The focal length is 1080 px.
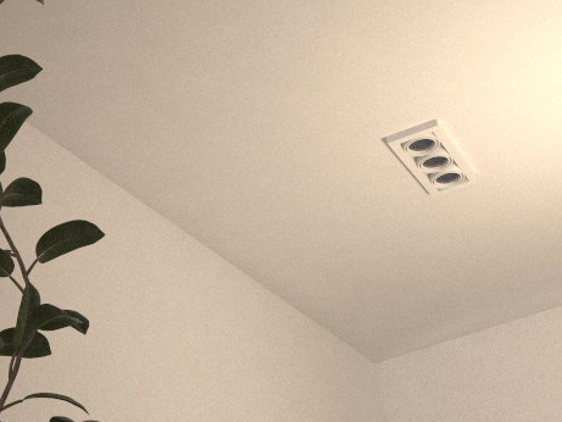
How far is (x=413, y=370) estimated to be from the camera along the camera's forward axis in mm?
7453

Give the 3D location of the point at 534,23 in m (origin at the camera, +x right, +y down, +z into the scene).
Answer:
(1.04, -0.77, 4.35)

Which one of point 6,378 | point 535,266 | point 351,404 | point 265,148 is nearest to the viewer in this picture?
point 6,378

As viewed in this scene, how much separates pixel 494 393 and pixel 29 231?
12.6 ft

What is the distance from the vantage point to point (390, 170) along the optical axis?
207 inches

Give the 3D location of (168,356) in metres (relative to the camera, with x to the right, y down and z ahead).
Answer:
(-0.50, 0.66, 4.99)

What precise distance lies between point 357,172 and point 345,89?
0.72 meters

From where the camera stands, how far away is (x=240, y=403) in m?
5.50

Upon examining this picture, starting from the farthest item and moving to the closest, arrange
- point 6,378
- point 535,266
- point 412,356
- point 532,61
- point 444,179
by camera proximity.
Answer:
1. point 412,356
2. point 535,266
3. point 444,179
4. point 532,61
5. point 6,378

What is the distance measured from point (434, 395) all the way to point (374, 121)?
3026 mm

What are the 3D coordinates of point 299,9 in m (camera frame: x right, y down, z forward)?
(0.07, -0.77, 4.10)

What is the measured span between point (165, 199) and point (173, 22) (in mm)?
1321

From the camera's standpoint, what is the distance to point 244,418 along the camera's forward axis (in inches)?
216

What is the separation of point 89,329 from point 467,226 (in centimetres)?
232

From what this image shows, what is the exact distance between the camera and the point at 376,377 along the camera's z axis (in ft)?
24.7

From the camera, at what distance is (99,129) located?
4.66 metres

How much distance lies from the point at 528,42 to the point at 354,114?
84 cm

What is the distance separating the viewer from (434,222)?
5811mm

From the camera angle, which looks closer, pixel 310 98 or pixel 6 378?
pixel 6 378

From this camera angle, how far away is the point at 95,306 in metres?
4.57

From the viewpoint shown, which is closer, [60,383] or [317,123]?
[60,383]

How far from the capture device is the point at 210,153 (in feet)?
16.2

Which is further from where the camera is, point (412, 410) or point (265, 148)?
point (412, 410)
